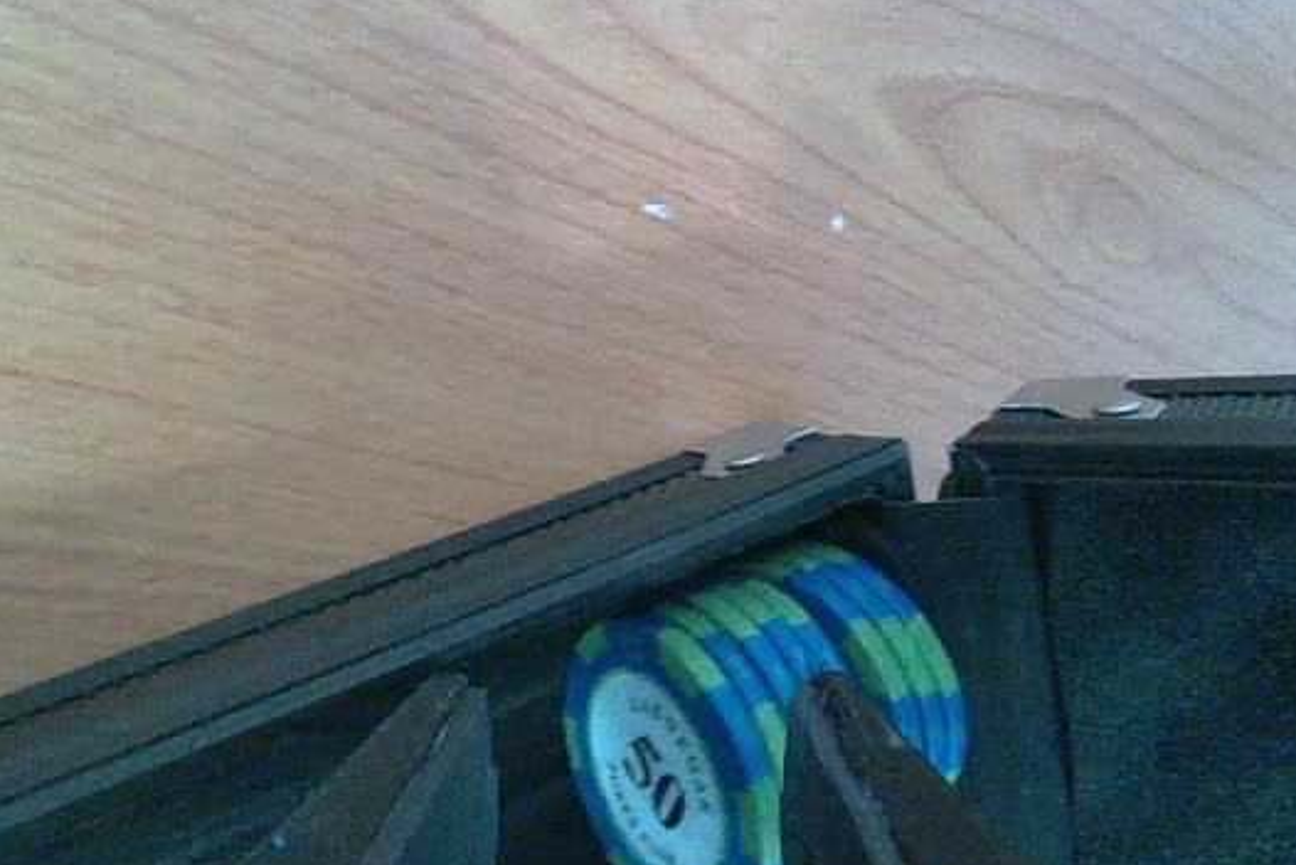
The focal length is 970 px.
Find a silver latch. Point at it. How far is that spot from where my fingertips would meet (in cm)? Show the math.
Where the fingertips would meet: at (637, 723), depth: about 9.5 cm
Silver latch: at (1065, 395), depth: about 13.4 cm
Forward = object depth - fingertip depth = 13.4 - 9.5 = 3.9 cm
Right of the fingertips: about 6.0 cm
Down from the fingertips: about -3.2 cm
Straight-line distance = sqrt(forward^2 + right^2 + down^2) = sqrt(3.9^2 + 6.0^2 + (-3.2)^2) = 7.8 cm
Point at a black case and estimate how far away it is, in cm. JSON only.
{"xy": [1171, 597], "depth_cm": 12.3}
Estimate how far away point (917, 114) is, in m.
0.171
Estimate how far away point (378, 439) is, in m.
0.125
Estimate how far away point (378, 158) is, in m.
0.123
